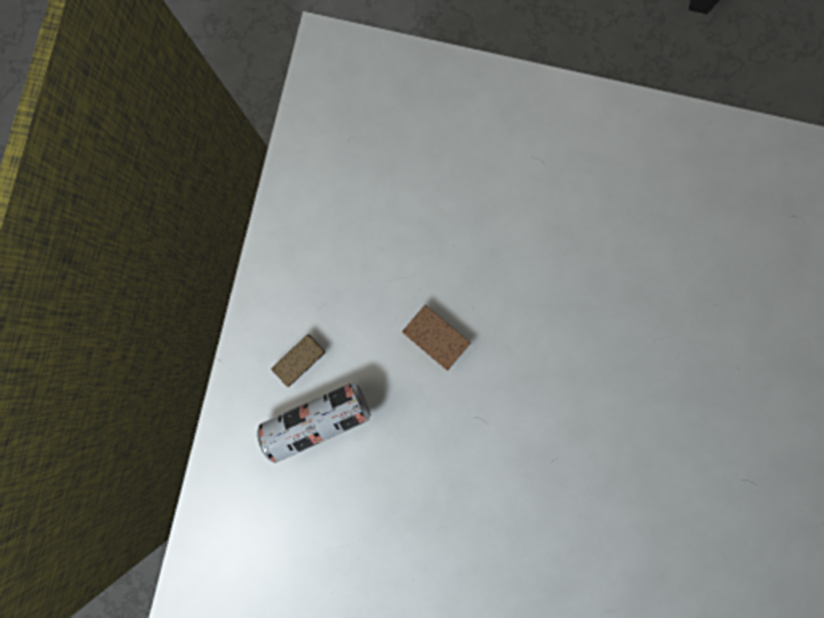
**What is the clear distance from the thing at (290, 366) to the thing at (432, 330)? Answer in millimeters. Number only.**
102

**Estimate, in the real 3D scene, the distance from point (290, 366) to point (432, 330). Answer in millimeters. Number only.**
186

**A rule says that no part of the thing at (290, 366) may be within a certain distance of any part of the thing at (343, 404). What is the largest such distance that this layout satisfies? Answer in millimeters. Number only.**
28

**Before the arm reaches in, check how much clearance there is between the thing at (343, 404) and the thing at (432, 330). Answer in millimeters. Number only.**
86

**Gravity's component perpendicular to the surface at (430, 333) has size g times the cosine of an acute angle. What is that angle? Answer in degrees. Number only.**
0

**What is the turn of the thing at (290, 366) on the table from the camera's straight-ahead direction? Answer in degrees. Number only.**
44

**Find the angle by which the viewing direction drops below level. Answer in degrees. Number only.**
86

